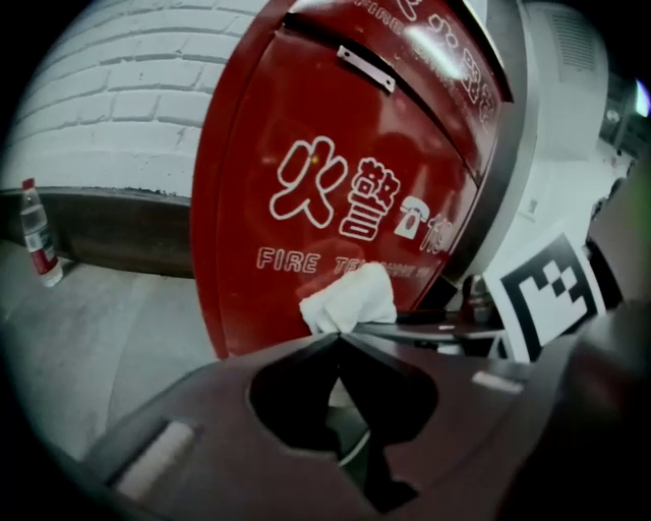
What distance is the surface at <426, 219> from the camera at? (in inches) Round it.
around 6 in

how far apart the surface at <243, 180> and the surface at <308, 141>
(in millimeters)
around 46 mm

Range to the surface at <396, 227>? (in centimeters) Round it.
around 14 cm

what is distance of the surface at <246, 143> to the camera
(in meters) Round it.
around 0.07 m

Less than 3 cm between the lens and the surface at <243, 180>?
no

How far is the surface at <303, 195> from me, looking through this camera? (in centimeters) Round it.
around 10 cm

